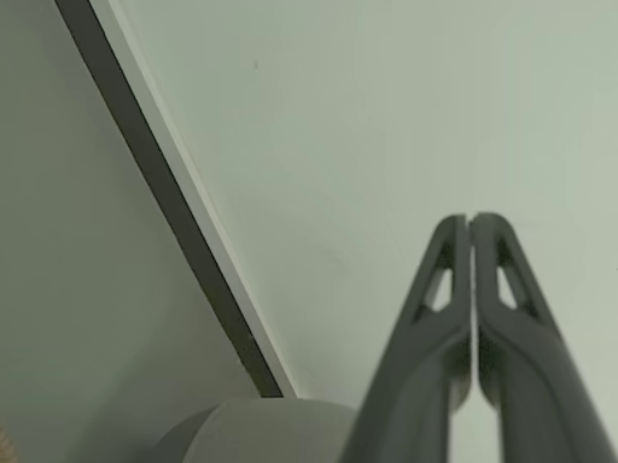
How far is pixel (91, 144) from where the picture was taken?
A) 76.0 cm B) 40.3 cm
A
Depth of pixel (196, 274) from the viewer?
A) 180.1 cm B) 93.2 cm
B
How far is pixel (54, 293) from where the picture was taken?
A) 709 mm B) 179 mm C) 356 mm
A
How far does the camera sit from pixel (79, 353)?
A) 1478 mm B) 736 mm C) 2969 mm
B
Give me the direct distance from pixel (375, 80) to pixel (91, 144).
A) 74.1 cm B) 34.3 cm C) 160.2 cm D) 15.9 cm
B
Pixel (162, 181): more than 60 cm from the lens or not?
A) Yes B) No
A
